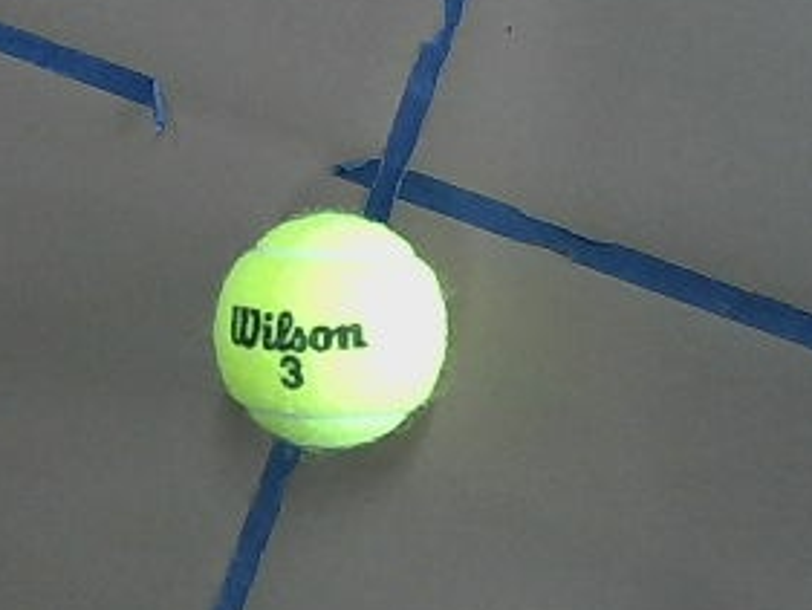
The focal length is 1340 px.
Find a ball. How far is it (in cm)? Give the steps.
Position in the image: (327, 307)
Edge pixels: (244, 406), (418, 254)
Apparent span = √((418 − 244)² + (406 − 254)²) = 231 px
True span ≈ 6.6 cm
Distance from the camera = focal length × true span / apparent span = 1340 × 6.6 / 231 = 38.3 cm
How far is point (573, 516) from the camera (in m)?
0.407
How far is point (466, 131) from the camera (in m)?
0.426
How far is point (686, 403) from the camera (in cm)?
40.0
